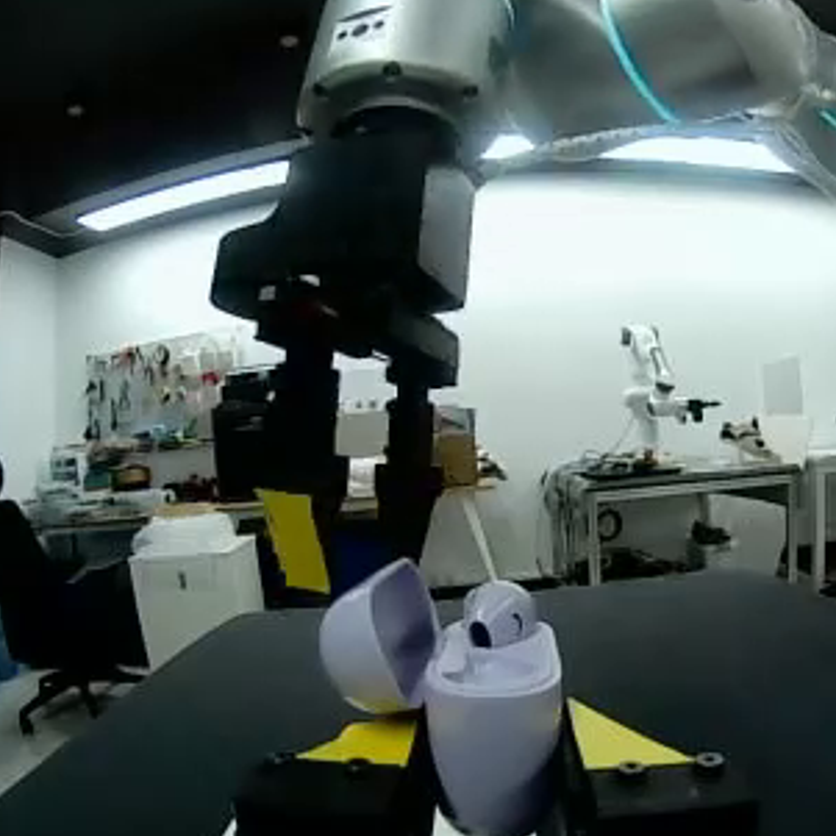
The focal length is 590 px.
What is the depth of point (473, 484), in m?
2.54
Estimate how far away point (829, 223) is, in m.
3.11
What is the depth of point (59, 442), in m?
3.02
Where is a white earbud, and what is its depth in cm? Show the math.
Position in the image: (498, 612)
Edge pixels: (465, 613), (537, 613)
Size in pixels = 537 - 465 = 72 px
Physical size ≈ 1.4 cm
Distance from the camera = focal length · physical size / size in pixels = 590 · 1.4 / 72 = 11.5 cm
